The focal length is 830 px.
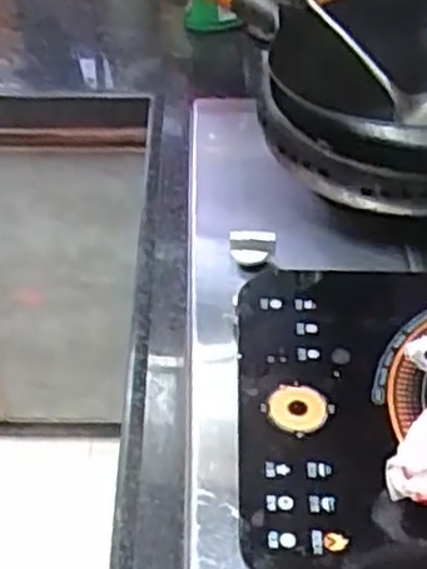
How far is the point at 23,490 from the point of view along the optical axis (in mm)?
1649

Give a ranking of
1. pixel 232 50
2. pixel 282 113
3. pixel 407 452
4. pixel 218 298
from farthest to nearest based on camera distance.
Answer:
pixel 218 298 → pixel 232 50 → pixel 282 113 → pixel 407 452

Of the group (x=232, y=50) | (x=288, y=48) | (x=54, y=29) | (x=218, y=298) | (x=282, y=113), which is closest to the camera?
(x=282, y=113)

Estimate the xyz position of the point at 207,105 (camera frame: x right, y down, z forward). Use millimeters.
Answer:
(-9, -219, 1057)

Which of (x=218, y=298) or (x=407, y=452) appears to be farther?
(x=218, y=298)

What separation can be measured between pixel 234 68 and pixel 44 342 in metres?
0.549

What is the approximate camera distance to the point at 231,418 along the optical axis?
1.678 meters

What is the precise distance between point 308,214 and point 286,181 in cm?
6.9

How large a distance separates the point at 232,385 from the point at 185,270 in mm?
876

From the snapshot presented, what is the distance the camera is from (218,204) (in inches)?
59.97

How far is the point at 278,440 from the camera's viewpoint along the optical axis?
55.3 cm

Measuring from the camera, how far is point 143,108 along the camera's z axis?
1.090 meters

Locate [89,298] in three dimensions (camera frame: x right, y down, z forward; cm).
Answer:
(-20.5, 2.5, 135.6)

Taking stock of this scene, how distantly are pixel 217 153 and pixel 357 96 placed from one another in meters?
0.481

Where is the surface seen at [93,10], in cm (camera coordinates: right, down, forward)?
(-20.4, -45.5, 143.6)

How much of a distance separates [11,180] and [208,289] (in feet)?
1.857

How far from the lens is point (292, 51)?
1.030 meters

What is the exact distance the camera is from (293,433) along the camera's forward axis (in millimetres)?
559

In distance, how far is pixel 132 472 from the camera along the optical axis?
658 millimetres

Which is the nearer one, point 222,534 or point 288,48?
point 222,534

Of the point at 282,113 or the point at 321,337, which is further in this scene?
the point at 282,113

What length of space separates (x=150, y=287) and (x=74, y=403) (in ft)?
2.534

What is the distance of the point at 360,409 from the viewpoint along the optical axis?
22.83 inches
